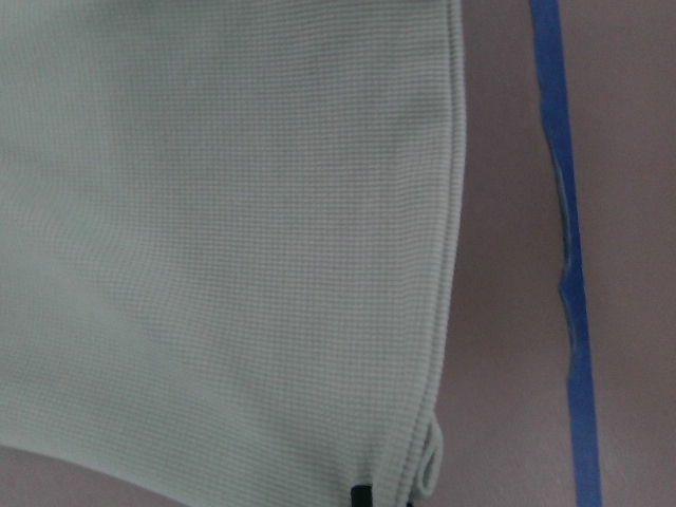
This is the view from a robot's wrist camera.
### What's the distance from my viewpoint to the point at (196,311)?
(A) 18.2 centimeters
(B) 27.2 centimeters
(A) 18.2 centimeters

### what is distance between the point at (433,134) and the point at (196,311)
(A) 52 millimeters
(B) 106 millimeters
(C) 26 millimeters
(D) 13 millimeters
(B) 106 millimeters

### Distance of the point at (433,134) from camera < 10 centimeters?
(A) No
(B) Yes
(A) No

